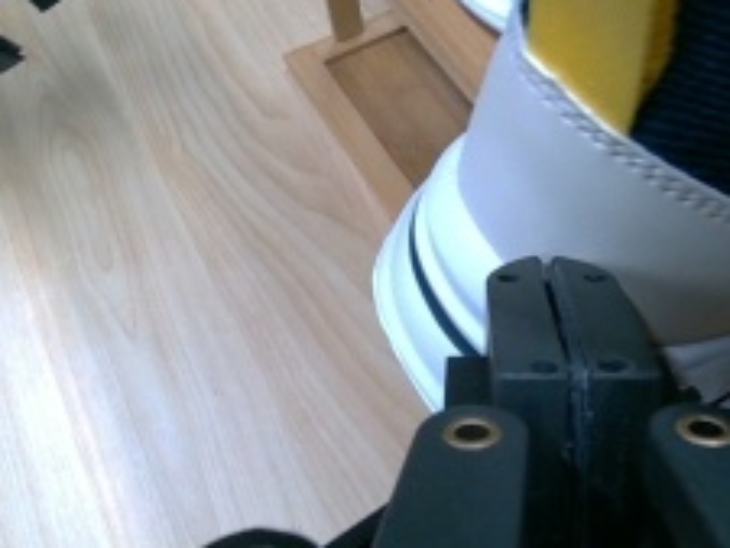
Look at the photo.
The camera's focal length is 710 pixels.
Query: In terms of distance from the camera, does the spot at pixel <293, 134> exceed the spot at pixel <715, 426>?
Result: yes
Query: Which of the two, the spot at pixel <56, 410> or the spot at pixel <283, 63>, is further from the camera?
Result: spot at pixel <283, 63>
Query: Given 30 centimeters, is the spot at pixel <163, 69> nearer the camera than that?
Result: no
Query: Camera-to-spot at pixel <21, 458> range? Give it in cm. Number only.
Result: 37.9
